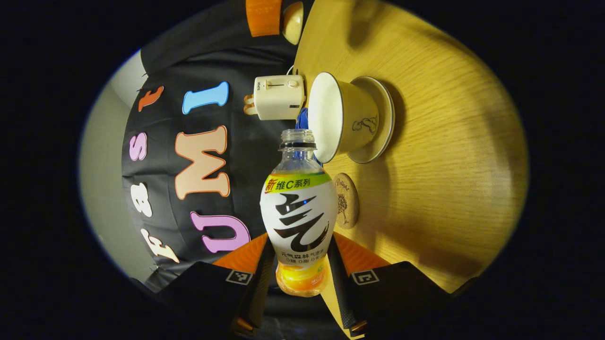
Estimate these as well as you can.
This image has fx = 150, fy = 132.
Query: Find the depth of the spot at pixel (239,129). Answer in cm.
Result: It's 63.3 centimetres away.
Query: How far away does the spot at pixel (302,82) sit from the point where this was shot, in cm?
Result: 36.0 centimetres or so.
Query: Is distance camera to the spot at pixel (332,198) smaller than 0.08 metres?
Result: no
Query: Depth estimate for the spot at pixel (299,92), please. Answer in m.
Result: 0.362 metres, roughly.
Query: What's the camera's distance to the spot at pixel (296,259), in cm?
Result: Somewhere near 9.7 centimetres.
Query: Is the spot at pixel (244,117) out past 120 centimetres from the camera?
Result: no
